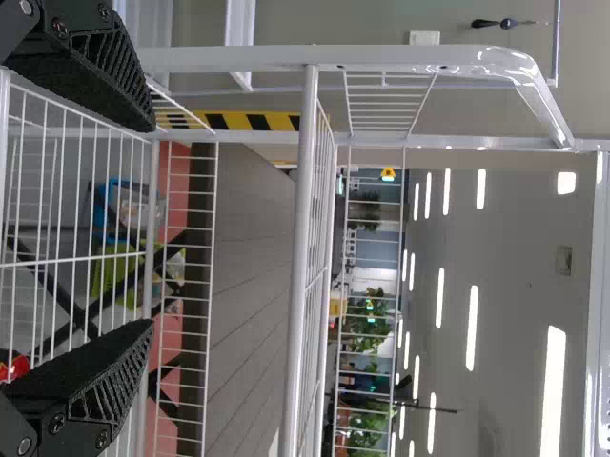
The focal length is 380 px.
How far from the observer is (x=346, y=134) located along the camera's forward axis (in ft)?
1.742

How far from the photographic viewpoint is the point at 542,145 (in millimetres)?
492
